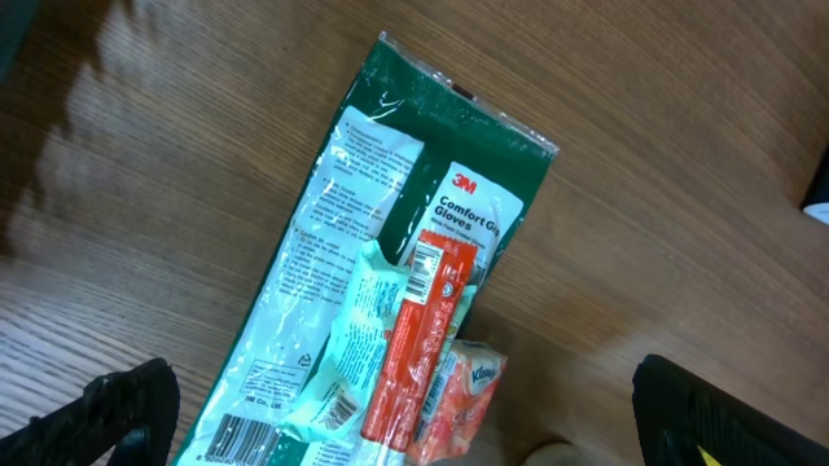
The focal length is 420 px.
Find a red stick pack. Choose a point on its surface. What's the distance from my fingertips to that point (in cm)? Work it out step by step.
Where the fingertips would meet: pixel (410, 383), depth ≈ 9.5 cm
Red stick pack: pixel (444, 254), depth ≈ 23.0 cm
Ahead = object depth − fingertip depth = 23.0 − 9.5 = 13.5 cm
Right of the fingertips ≈ 1.7 cm
Down from the fingertips ≈ -2.3 cm
Straight-line distance = √(ahead² + right² + down²) = √(13.5² + 1.7² + (-2.3)²) = 13.8 cm
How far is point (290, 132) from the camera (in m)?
0.249
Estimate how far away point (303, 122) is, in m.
0.250
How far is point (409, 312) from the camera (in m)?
0.231
